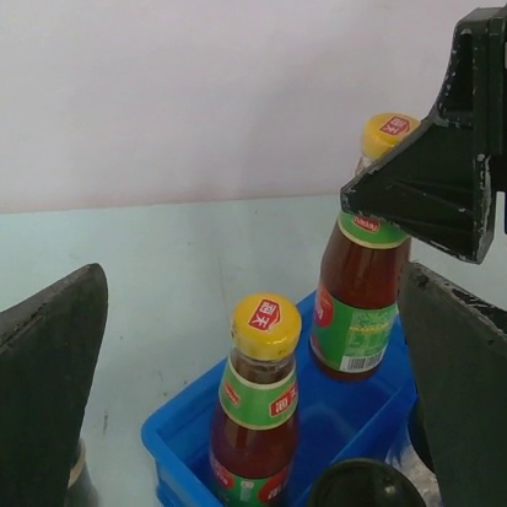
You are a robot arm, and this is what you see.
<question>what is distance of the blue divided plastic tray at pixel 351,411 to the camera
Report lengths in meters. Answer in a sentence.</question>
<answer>The depth of the blue divided plastic tray at pixel 351,411 is 0.421 m.</answer>
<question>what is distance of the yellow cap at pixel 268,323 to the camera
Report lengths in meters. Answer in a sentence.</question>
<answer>The depth of the yellow cap at pixel 268,323 is 0.242 m.</answer>
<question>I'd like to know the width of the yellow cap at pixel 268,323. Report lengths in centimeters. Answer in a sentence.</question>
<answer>In reality, the yellow cap at pixel 268,323 is 3.1 cm wide.</answer>
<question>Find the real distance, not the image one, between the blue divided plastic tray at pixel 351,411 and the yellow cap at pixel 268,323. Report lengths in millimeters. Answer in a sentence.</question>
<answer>The distance from the blue divided plastic tray at pixel 351,411 to the yellow cap at pixel 268,323 is 221 mm.</answer>
